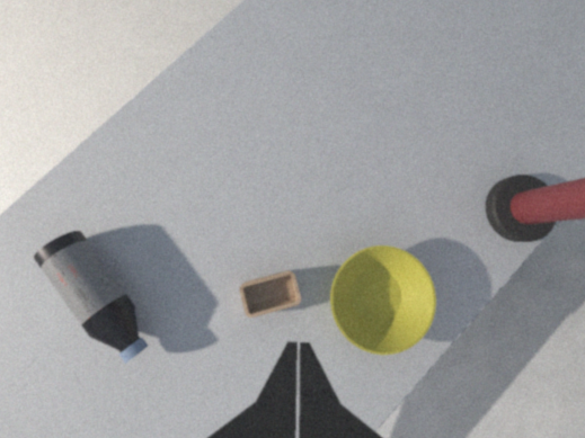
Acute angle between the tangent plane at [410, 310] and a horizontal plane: 51 degrees
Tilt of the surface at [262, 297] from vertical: 90 degrees
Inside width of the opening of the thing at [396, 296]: 12 cm
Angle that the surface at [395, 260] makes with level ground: 52 degrees
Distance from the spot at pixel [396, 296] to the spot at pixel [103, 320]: 35 cm
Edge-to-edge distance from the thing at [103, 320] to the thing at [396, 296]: 22 cm
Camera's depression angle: 84 degrees
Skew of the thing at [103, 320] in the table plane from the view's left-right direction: 52 degrees
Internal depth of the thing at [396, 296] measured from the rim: 4 cm
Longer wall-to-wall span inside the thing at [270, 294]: 6 cm
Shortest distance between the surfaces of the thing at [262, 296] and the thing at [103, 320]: 12 cm
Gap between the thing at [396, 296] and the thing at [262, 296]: 4 cm
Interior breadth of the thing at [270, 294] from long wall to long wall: 3 cm
